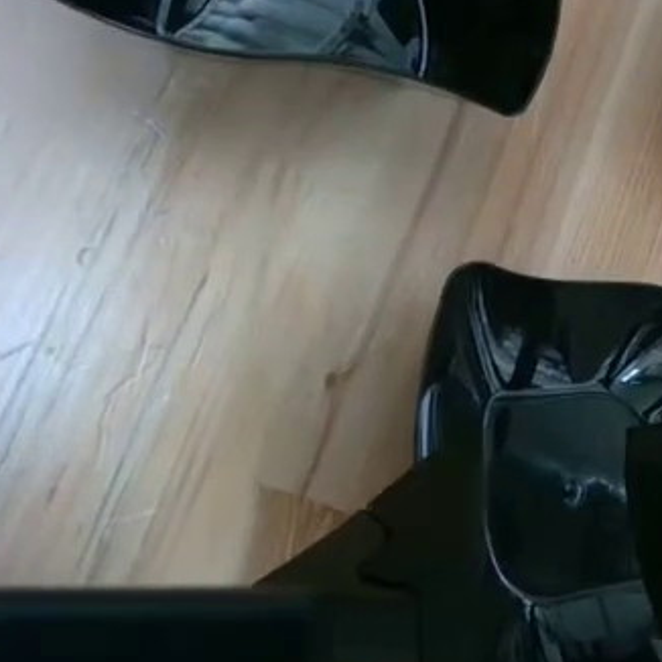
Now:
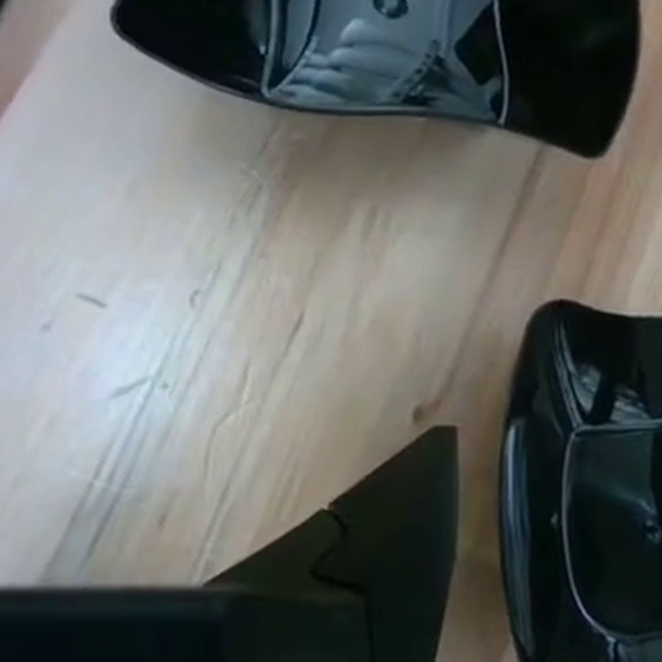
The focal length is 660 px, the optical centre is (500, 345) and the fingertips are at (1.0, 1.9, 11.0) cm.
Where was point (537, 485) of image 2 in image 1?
[451, 450]
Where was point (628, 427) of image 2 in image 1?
[548, 392]
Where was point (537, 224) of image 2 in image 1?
[456, 184]
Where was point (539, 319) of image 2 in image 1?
[456, 283]
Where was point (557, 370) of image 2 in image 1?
[474, 335]
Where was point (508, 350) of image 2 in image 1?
[424, 314]
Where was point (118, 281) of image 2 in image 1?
out of view
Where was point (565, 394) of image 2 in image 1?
[483, 359]
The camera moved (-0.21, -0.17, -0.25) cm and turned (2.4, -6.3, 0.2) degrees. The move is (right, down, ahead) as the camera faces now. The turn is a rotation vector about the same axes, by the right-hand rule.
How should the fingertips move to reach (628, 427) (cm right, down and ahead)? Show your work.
In image 1: (548, 392)
Lens distortion: small
Without the rotation = (548, 392) rotated by (-2.4, 6.3, -0.2) degrees = (622, 420)
Disparity in y = 420 - 427 = -7 px, too small to triangulate
Estimated depth ~ 12.3 cm
Right of the camera = (x - centre x) * depth / focal length = (628 - 500) * 12.3 / 660 = 2.4 cm
Down from the camera = (y - centre y) * depth / focal length = (427 - 345) * 12.3 / 660 = 1.5 cm
From the fingertips = (right, down, depth) - fingertips = (2.4, 1.5, 12.3) - (1.0, 1.9, 11.0) = (1.4, -0.4, 1.3) cm
Would closing now pinch that exact spot? maybe
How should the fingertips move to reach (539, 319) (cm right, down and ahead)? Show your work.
In image 1: (456, 283)
Lens distortion: small
Without the rotation = (456, 283) rotated by (-2.4, 6.3, -0.2) degrees = (529, 311)
Disparity in x = 529 - 539 = -10 px
Pixels from centre = 529 - 500 = 29 px
Depth = (focal length * move right - pixels from centre * move ahead) / disparity = (660 * (-0.21) - 29 * (-0.25)) / (-10) = (-138.6 - (-7.25)) / (-10) = -131.35 / (-10) = 13.1 cm
Right of the camera = (x - centre x) * depth / focal length = (539 - 500) * 13.1 / 660 = 0.8 cm
Down from the camera = (y - centre y) * depth / focal length = (319 - 345) * 13.1 / 660 = -0.5 cm
From the fingertips = (right, down, depth) - fingertips = (0.8, -0.5, 13.1) - (1.0, 1.9, 11.0) = (-0.2, -2.4, 2.1) cm
Would closing now pinch that exact spot? no
